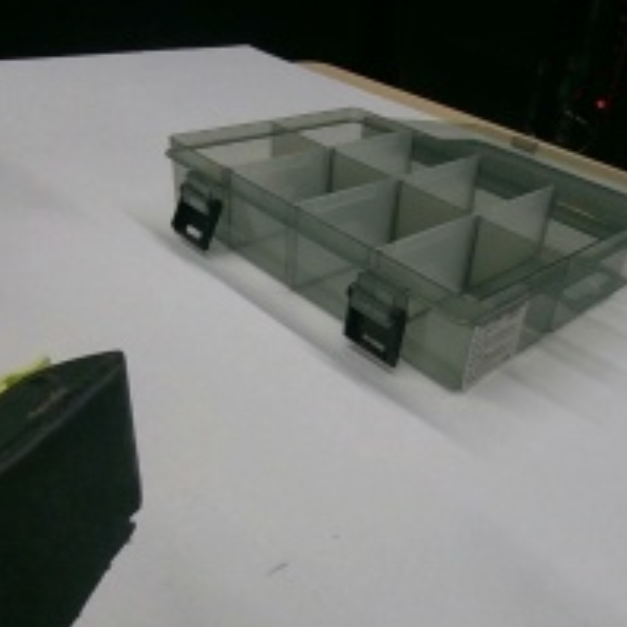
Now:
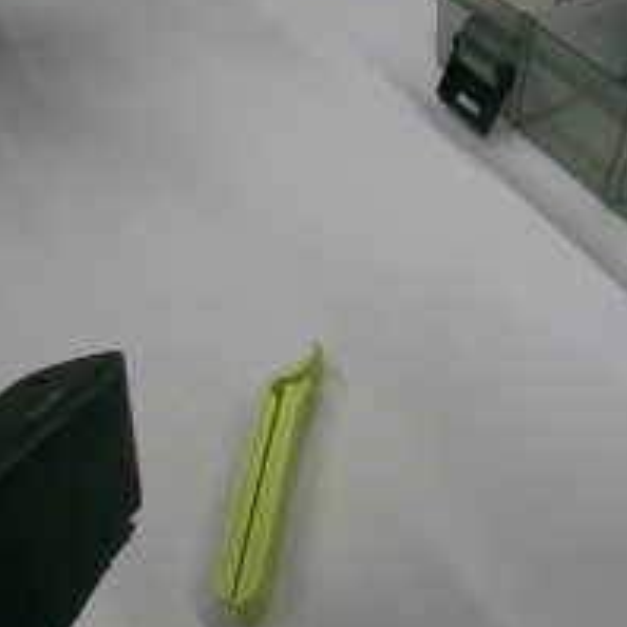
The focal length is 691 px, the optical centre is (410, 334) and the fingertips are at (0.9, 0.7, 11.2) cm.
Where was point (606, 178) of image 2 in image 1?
[285, 269]
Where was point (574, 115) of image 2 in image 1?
[275, 239]
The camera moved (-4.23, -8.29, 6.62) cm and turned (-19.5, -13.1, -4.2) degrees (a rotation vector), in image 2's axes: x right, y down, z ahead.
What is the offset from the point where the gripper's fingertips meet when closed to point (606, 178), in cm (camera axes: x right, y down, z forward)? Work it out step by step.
In image 1: (285, 269)
Lens distortion: small
Corrected for the turn = (285, 269) rotated by (19.5, 13.1, 4.2) degrees = (456, 12)
Parallax in y = 12 - 178 = -166 px
Pixels from centre = 12 - 334 = -322 px
Depth = (focal length * move down - pixels from centre * move ahead) / parallax = (691 * (-8.29) - (-322) * 6.62) / (-166) = (-5728.39 - (-2131.64)) / (-166) = -3596.75 / (-166) = 21.7 cm
Right of the camera = (x - centre x) * depth / focal length = (606 - 410) * 21.7 / 691 = 6.2 cm
Down from the camera = (y - centre y) * depth / focal length = (178 - 334) * 21.7 / 691 = -4.9 cm
From the fingertips = (right, down, depth) - fingertips = (6.2, -4.9, 21.7) - (0.9, 0.7, 11.2) = (5.3, -5.6, 10.5) cm
Between the fingers? no
